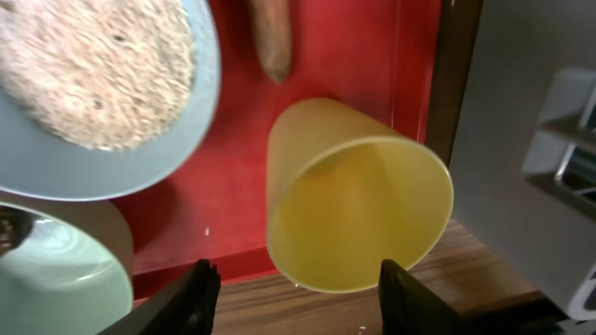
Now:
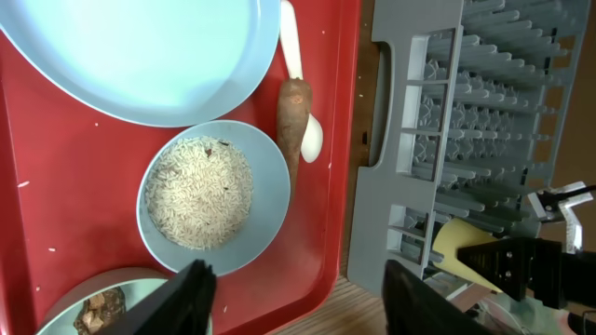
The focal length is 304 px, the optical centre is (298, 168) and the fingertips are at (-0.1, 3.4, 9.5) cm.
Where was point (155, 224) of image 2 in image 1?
[14, 106]
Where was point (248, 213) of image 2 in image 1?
[188, 89]
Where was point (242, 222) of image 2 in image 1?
[180, 107]
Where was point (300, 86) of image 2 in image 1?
out of view
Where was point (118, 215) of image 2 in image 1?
out of view
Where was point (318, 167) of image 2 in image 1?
out of view
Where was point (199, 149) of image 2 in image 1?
out of view
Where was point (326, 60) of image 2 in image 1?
out of view
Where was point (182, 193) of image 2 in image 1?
[28, 48]
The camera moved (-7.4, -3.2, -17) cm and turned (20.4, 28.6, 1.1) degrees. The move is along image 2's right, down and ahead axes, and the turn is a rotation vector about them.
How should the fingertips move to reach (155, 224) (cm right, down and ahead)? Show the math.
In image 1: (14, 106)
Lens distortion: small
Corrected for the turn = (14, 106) rotated by (-20.4, -28.6, -1.1) degrees = (-597, 225)
Disparity in x = -597 - 155 = -752 px
Pixels from centre = -597 - 298 = -895 px
Depth = (focal length * move right - pixels from centre * move ahead) / disparity = (304 * (-7.4) - (-895) * (-17)) / (-752) = (-2249.6 - 15215) / (-752) = -17464.6 / (-752) = 23.2 cm
Right of the camera = (x - centre x) * depth / focal length = (155 - 298) * 23.2 / 304 = -10.9 cm
Down from the camera = (y - centre y) * depth / focal length = (224 - 168) * 23.2 / 304 = 4.3 cm
From the fingertips = (right, down, depth) - fingertips = (-10.9, 4.3, 23.2) - (-0.1, 3.4, 9.5) = (-10.8, 0.9, 13.7) cm
If I closed now, would that point be between the fingertips? no
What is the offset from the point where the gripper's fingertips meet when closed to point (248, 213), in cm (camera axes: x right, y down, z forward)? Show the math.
In image 1: (188, 89)
Lens distortion: small
Corrected for the turn = (188, 89) rotated by (-20.4, -28.6, -1.1) degrees = (-38, 197)
Disparity in x = -38 - 248 = -286 px
Pixels from centre = -38 - 298 = -336 px
Depth = (focal length * move right - pixels from centre * move ahead) / disparity = (304 * (-7.4) - (-336) * (-17)) / (-286) = (-2249.6 - 5712) / (-286) = -7961.6 / (-286) = 27.8 cm
Right of the camera = (x - centre x) * depth / focal length = (248 - 298) * 27.8 / 304 = -4.6 cm
Down from the camera = (y - centre y) * depth / focal length = (213 - 168) * 27.8 / 304 = 4.1 cm
From the fingertips = (right, down, depth) - fingertips = (-4.6, 4.1, 27.8) - (-0.1, 3.4, 9.5) = (-4.5, 0.7, 18.3) cm
If I closed now, would that point be between the fingertips? no
